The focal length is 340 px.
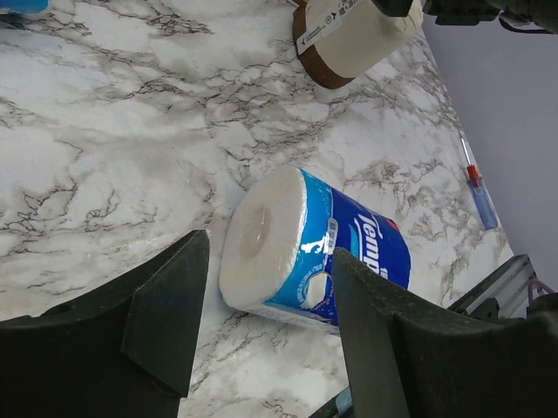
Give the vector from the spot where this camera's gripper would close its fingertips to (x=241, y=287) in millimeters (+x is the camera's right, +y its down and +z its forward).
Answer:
(-20, 32, 81)

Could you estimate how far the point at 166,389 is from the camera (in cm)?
9.6

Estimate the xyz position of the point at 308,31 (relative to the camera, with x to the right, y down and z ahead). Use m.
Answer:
(0.032, -0.217, 0.405)

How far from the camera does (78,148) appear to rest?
0.782 feet

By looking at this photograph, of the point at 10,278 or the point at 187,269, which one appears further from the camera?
the point at 10,278

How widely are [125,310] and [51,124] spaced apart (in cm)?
21.5

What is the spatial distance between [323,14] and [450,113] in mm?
414

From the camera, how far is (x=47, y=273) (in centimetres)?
20.7

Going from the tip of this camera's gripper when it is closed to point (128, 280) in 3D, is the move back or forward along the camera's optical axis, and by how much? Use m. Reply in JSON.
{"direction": "back", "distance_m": 0.051}

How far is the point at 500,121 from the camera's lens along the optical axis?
66.1 centimetres

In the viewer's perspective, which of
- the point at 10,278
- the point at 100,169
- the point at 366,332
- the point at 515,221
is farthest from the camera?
the point at 515,221

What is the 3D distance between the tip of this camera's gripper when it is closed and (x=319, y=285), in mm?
74

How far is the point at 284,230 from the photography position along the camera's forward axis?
214 millimetres

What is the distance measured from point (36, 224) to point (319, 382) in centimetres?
25.4

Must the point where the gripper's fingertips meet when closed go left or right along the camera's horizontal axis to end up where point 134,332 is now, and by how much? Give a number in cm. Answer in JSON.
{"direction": "left", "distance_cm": 2.6}

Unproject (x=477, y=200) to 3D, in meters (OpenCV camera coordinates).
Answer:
(0.361, -0.023, 0.624)

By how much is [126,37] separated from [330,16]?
0.708 ft

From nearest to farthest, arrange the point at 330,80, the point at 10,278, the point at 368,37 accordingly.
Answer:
the point at 10,278 < the point at 368,37 < the point at 330,80

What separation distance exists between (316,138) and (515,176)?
48.9cm

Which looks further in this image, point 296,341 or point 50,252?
point 296,341

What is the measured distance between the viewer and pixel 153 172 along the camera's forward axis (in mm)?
268

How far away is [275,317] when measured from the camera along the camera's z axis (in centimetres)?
23.9

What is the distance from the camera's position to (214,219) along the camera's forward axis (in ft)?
0.943

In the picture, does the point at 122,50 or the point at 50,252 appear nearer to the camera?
the point at 50,252

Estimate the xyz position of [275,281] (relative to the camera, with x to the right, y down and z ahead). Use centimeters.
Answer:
(-0.4, 4.1, 20.4)

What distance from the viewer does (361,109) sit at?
1.576ft

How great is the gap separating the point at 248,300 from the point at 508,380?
0.636ft
